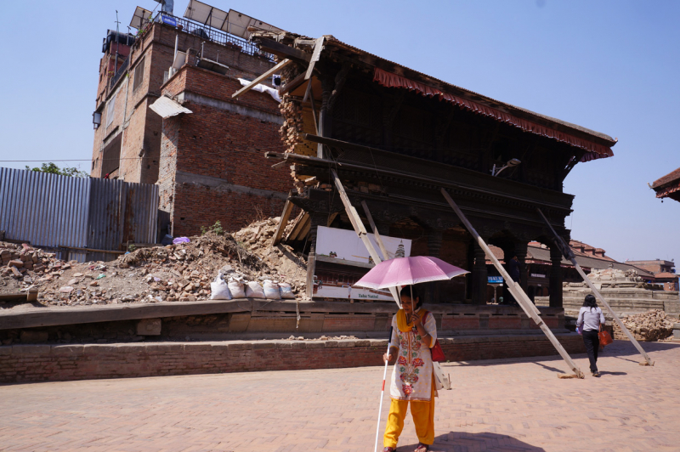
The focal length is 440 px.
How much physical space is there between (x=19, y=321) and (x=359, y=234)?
6155 mm

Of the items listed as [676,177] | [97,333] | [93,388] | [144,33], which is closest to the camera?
[93,388]

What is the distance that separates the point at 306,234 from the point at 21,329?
7451 millimetres

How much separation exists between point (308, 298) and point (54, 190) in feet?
25.9

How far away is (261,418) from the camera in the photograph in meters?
5.26

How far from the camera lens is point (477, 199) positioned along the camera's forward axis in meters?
13.5

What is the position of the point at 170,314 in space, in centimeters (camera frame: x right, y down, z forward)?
(-320, 168, 823)

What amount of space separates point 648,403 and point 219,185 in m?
13.1

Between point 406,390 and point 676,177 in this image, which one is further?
point 676,177

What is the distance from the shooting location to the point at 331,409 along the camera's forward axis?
19.2 ft

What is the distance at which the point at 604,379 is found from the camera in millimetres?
8883

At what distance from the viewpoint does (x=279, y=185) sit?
16.8 m

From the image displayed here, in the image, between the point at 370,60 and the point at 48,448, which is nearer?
the point at 48,448

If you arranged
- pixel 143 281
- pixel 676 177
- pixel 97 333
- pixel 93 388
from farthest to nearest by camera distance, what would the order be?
pixel 676 177
pixel 143 281
pixel 97 333
pixel 93 388

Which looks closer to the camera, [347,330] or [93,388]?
[93,388]

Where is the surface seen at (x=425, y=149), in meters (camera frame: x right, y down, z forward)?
(2.53, -2.25, 12.91)

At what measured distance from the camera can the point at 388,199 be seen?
11625mm

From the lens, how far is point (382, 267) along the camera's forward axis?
192 inches

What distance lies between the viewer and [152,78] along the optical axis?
1944 centimetres

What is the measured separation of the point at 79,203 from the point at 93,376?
677 centimetres

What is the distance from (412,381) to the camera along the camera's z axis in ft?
14.3

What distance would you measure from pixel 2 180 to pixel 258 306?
8061mm

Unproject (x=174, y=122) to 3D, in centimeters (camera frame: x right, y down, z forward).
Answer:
(-567, -354, 1494)
